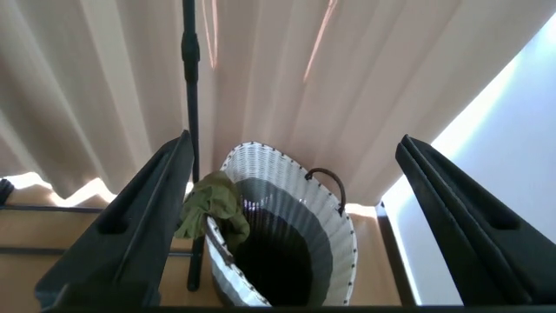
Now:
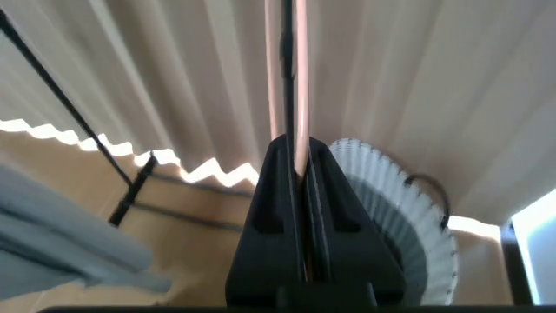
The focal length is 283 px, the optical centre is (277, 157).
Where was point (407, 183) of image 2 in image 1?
[307, 177]
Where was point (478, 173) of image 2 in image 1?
[357, 164]
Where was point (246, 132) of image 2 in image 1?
[138, 143]
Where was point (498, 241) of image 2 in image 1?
[375, 219]
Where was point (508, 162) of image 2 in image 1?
[378, 152]
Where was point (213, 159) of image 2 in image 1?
[97, 179]
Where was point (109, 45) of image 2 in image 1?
out of view
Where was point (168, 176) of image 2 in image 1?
[32, 204]
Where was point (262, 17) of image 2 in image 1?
[153, 16]
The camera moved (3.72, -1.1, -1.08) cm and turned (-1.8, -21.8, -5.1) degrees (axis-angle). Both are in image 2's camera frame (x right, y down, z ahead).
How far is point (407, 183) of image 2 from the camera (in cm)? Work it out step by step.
In image 1: (307, 177)
Lens distortion: small
Without the rotation = (307, 177) rotated by (1.8, 21.8, 5.1) degrees = (424, 178)
Parallax in x = 424 - 407 = 17 px
Pixels from centre = 424 - 277 = 147 px
Depth = (focal length · move right - pixels from centre · move ahead) / parallax = (283 · 3.72 - 147 · (-1.08)) / 17 = (1052.76 - (-158.76)) / 17 = 1211.52 / 17 = 71.3 cm
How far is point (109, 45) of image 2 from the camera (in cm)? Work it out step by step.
In image 1: out of view, so can't triangulate
Estimated depth ≈ 79.0 cm
